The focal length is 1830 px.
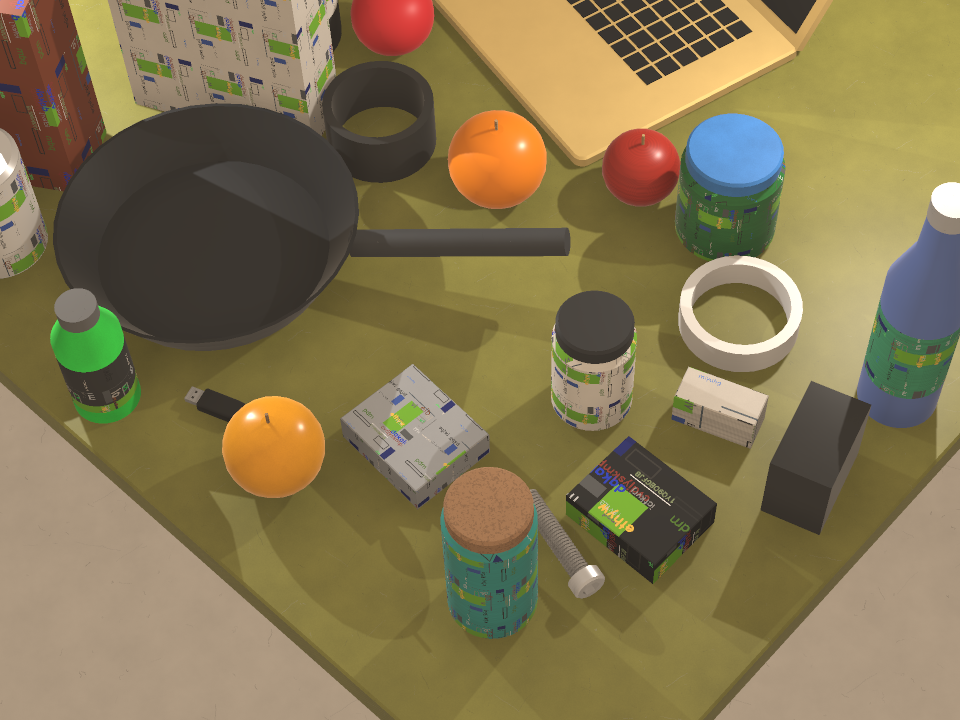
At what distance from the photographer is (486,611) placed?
48.67 inches

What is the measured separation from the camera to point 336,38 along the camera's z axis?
1591 millimetres

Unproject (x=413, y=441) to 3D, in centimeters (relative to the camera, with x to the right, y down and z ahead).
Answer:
(-4.9, 5.9, 133.8)

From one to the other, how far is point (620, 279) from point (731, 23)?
28.6 cm

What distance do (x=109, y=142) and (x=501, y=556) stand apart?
1.746 ft

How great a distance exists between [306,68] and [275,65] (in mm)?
25

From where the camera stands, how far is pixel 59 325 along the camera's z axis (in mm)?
1315

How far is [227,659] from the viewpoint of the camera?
2.02 meters

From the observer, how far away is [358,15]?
5.089ft

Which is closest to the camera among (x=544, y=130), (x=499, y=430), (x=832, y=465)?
(x=832, y=465)

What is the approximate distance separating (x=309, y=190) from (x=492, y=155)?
0.538 feet

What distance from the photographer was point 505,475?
1.19m

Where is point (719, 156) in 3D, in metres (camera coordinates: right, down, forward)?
(0.181, -0.154, 1.389)

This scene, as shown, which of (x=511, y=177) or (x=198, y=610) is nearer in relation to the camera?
(x=511, y=177)

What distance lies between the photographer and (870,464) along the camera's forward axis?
1348 mm

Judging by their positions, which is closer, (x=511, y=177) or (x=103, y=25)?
(x=511, y=177)

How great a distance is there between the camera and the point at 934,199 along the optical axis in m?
1.19
